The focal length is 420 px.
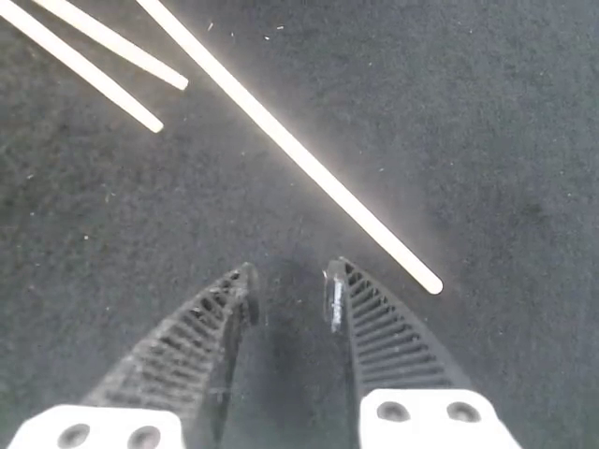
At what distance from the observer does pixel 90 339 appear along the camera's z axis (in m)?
0.135

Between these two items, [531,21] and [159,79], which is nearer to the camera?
[159,79]

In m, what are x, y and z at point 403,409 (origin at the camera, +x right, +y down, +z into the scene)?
(0.019, 0.033, 0.074)

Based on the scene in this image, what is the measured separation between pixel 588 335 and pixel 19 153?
220 millimetres

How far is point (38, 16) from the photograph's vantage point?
154 millimetres

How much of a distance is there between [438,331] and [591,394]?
6.6 cm

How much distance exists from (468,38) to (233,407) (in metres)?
0.176

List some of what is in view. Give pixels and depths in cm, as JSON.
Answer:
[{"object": "single chopstick", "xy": [289, 144], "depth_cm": 16.1}]

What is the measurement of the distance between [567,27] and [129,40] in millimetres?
194

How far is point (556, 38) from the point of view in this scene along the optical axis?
0.195 meters

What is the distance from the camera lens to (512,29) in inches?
7.53

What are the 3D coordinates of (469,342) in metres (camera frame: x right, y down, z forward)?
(0.064, 0.045, 0.157)

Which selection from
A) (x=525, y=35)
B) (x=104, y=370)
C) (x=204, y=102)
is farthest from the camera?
(x=525, y=35)

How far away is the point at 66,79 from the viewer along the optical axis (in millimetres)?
152

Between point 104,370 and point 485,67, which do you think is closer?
point 104,370

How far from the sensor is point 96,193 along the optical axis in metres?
0.145

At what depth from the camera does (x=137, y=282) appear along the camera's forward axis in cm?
14.1

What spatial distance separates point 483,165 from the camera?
0.570ft
